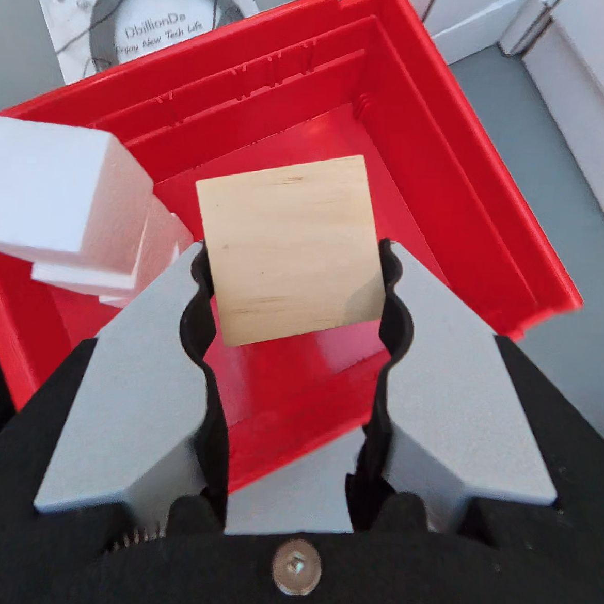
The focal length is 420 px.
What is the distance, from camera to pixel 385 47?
0.248 metres

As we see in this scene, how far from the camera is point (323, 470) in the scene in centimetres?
29.1

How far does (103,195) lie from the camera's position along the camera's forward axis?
157 mm

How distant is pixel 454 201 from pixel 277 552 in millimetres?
243

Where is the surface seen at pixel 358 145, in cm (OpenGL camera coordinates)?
(4.4, 12.2, -31.4)

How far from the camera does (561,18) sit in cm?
27.0

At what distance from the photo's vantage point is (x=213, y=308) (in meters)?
0.279

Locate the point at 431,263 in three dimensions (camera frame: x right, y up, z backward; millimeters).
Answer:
(96, 29, -307)

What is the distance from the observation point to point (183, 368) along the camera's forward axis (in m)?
0.085

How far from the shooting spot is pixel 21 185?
151 mm

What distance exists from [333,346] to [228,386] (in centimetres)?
7.8

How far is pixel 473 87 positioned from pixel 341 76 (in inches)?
4.78

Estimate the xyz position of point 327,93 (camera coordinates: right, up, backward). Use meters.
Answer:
(0.018, 0.152, -0.293)

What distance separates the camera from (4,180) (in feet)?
0.496

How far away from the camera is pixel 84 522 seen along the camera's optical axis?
61 millimetres
